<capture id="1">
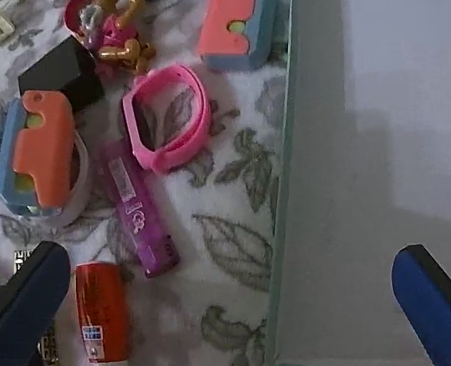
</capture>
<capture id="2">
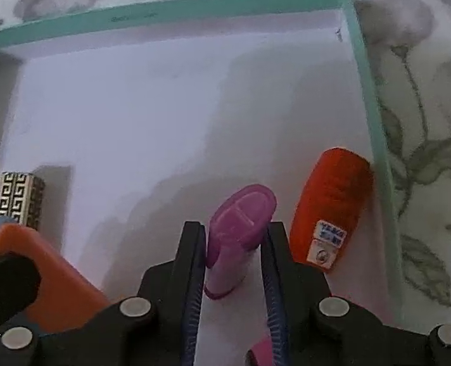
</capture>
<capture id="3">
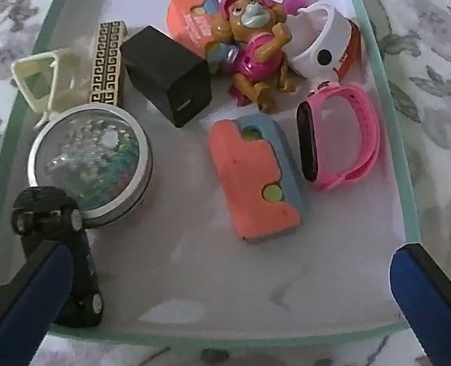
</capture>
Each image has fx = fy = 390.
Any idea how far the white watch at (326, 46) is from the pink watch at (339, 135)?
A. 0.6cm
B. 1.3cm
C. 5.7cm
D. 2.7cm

C. 5.7cm

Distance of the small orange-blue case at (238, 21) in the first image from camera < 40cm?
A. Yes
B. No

A. Yes

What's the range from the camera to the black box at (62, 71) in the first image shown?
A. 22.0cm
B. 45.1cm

A. 22.0cm

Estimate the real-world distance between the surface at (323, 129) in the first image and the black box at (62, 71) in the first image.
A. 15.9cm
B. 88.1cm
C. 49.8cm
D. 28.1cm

A. 15.9cm

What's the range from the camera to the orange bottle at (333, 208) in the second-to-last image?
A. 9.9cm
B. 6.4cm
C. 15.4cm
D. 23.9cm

C. 15.4cm

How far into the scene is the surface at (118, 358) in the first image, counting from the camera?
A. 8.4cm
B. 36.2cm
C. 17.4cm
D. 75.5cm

C. 17.4cm

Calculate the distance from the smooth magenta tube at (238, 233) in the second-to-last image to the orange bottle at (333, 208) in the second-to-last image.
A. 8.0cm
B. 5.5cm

B. 5.5cm

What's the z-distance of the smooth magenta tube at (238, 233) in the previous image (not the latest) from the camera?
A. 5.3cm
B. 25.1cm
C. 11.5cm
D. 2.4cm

C. 11.5cm

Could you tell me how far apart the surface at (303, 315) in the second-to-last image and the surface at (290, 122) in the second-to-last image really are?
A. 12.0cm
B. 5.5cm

A. 12.0cm

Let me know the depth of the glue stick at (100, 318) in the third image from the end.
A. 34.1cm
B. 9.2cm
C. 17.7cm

C. 17.7cm

